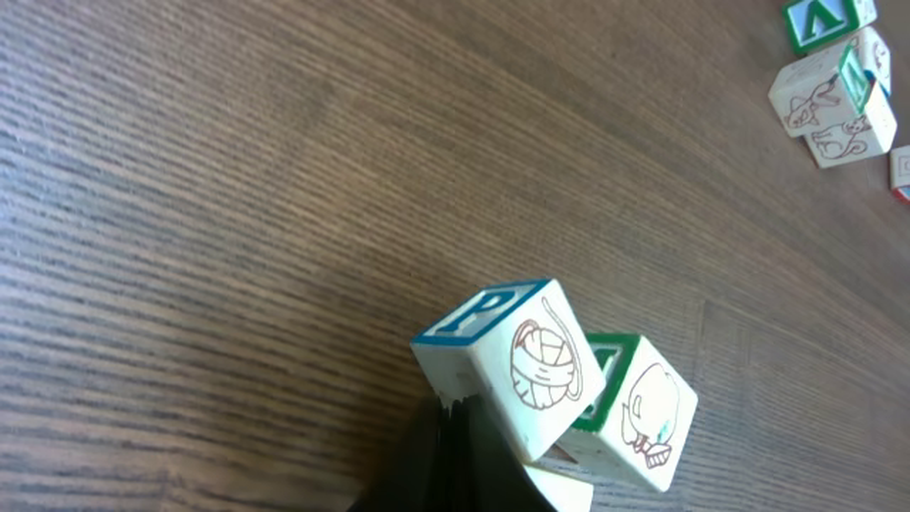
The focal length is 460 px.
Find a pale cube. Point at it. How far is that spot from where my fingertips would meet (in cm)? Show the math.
Where the fingertips would meet: pixel (451, 421), depth ≈ 9.5 cm
Pale cube: pixel (504, 350), depth ≈ 9.7 cm
Ahead = object depth - fingertip depth = 9.7 - 9.5 = 0.2 cm
Right of the fingertips ≈ 1.1 cm
Down from the fingertips ≈ -1.4 cm
Straight-line distance = √(ahead² + right² + down²) = √(0.2² + 1.1² + (-1.4)²) = 1.8 cm
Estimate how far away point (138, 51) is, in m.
0.095
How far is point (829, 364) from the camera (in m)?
0.237
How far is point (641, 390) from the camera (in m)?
0.117
